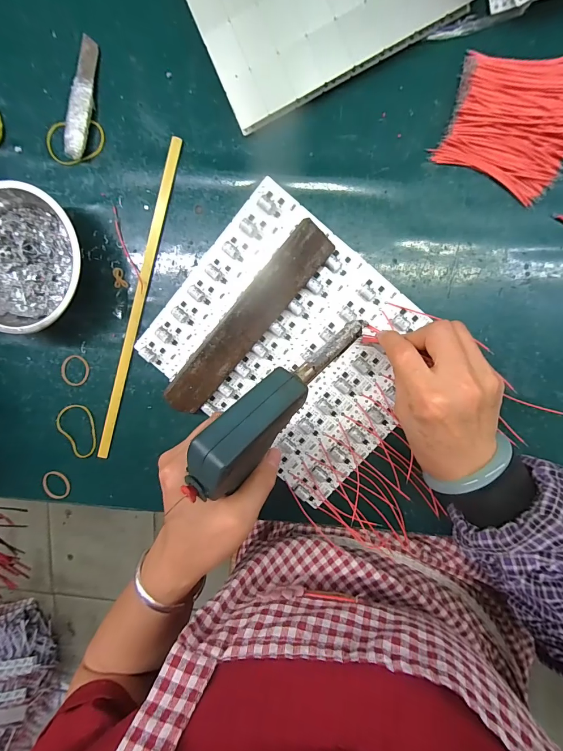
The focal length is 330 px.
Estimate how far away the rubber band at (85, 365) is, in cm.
33.2
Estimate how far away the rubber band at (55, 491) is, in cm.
34.6
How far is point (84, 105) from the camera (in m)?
0.29
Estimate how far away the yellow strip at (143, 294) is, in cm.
31.7
